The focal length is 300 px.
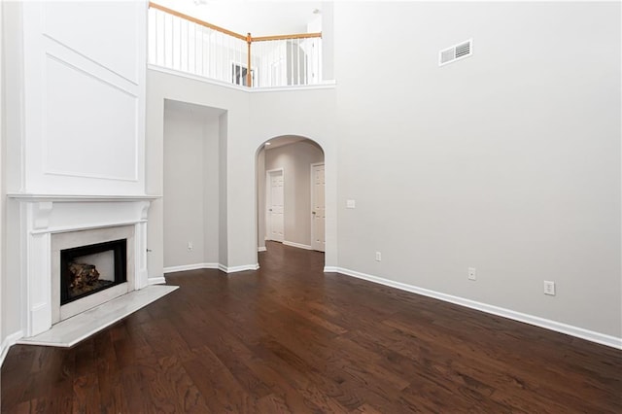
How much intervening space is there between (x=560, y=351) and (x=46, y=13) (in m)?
5.12

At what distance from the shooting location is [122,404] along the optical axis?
5.56 feet

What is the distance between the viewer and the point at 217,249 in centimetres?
522

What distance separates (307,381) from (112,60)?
3.82 m

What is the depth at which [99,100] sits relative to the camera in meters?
3.18

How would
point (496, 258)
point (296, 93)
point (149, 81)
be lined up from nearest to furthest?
1. point (496, 258)
2. point (149, 81)
3. point (296, 93)

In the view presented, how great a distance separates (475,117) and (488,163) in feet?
1.73

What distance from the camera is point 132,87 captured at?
12.0 ft

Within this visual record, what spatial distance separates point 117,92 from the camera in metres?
3.42

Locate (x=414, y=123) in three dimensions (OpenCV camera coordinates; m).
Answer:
(1.32, -1.06, 3.79)

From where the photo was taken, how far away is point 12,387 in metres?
1.85

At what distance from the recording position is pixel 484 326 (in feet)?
9.13

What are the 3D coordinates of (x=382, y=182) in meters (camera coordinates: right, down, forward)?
(1.01, -0.35, 4.18)

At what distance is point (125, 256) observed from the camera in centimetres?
376

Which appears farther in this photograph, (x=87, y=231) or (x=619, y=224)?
(x=87, y=231)

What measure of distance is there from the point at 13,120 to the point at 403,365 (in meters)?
3.57

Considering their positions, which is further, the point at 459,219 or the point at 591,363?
the point at 459,219

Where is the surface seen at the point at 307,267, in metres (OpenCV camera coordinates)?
(-0.06, 1.07, 5.25)

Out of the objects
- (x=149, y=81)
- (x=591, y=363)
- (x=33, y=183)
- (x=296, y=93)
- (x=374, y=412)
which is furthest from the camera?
(x=296, y=93)

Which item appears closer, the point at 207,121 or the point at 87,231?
the point at 87,231

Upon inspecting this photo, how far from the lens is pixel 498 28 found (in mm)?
2998

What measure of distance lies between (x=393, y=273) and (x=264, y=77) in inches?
234

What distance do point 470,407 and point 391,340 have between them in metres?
0.85
